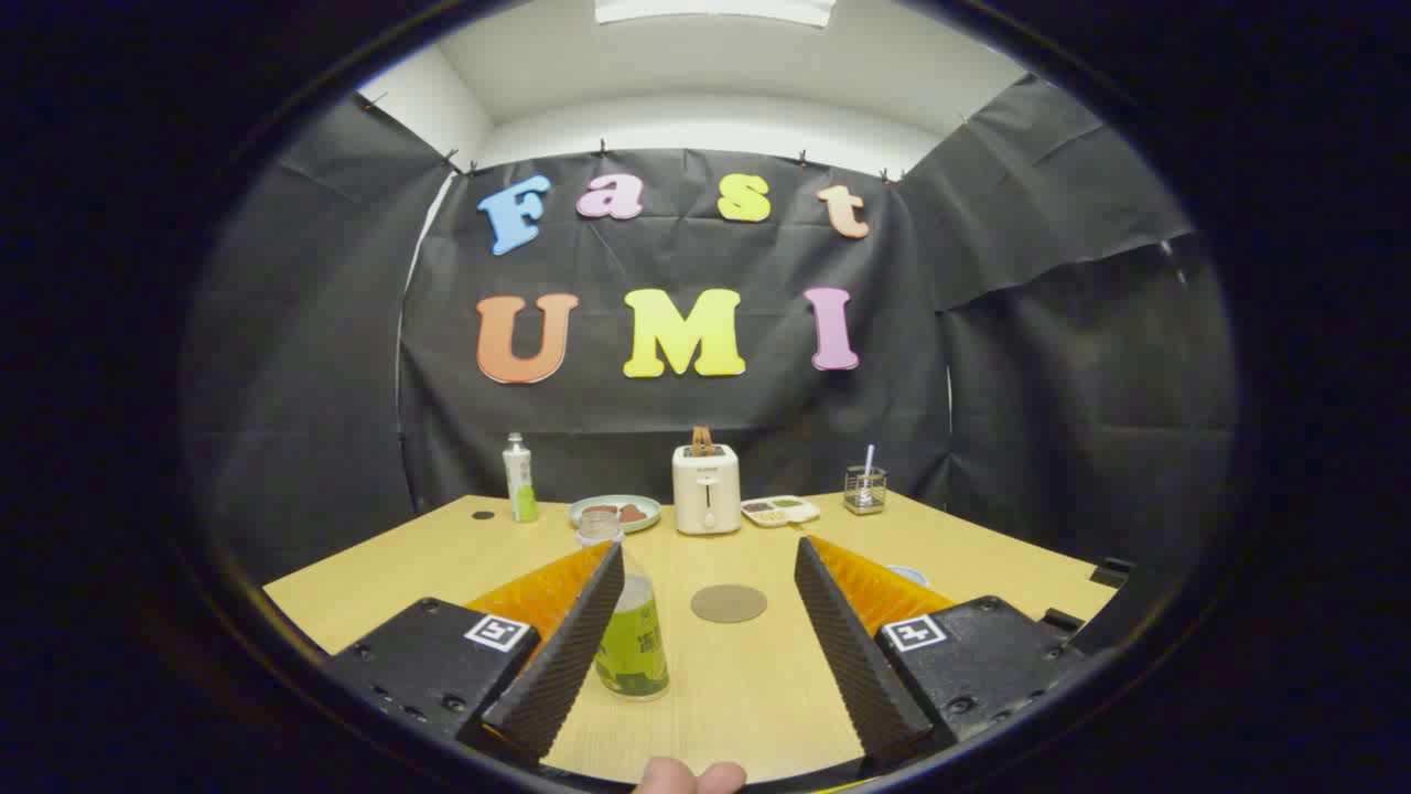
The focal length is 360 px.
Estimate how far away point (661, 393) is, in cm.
96.4
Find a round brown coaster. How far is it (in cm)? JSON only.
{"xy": [728, 603], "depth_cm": 38.0}
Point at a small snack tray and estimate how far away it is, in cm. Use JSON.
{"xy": [779, 510], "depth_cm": 72.8}
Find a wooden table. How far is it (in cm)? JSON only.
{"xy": [992, 557], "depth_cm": 38.5}
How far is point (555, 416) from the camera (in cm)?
90.1
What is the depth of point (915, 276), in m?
1.081
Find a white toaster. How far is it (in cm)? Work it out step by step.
Pixel: (706, 489)
Opposite edges: (674, 491), (739, 487)
Size in pixels = √((739 − 674)² + (491 − 487)²) = 65 px
Real size ≈ 12.1 cm
Distance from the camera = focal length × real size ÷ size in pixels = 360 × 12.1 ÷ 65 = 67.0 cm
